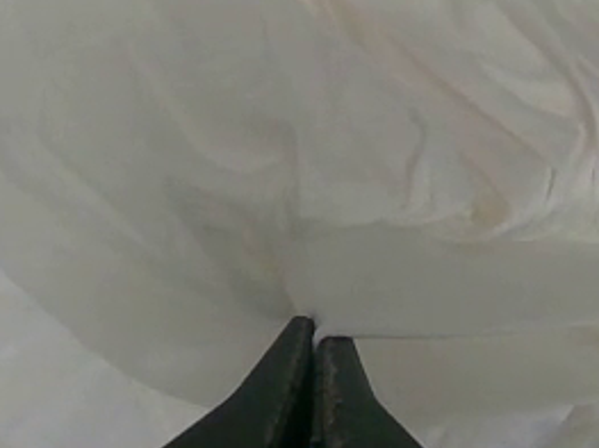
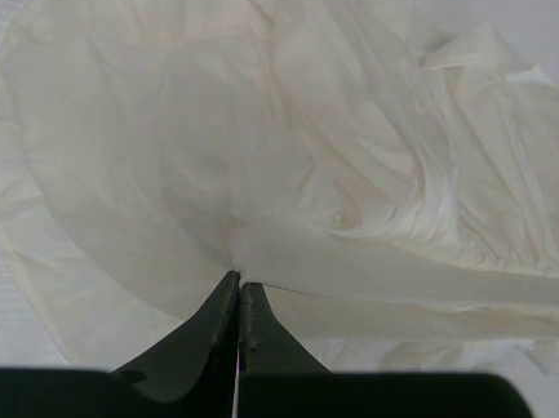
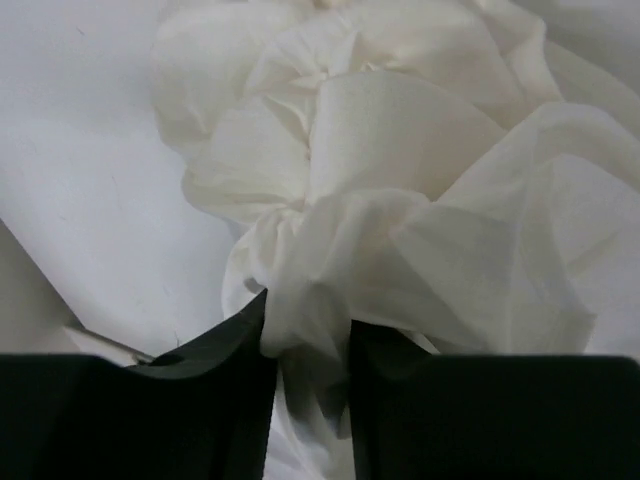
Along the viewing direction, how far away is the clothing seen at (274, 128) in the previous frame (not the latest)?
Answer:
The depth is 313 mm.
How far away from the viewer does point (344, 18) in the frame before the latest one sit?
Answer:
Depth: 324 mm.
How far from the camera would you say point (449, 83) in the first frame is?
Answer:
Close to 324 mm.
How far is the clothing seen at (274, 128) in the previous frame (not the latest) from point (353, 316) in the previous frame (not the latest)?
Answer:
My estimate is 139 mm.
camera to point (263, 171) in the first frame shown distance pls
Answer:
About 305 mm from the camera.
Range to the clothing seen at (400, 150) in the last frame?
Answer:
Depth: 130 mm.
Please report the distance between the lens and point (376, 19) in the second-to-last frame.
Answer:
Its depth is about 337 mm.
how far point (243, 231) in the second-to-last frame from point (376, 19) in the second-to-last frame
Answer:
About 164 mm apart.
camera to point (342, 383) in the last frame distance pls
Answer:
I'd estimate 110 mm.
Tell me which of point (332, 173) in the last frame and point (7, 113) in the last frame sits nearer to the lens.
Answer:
Point (332, 173) in the last frame.
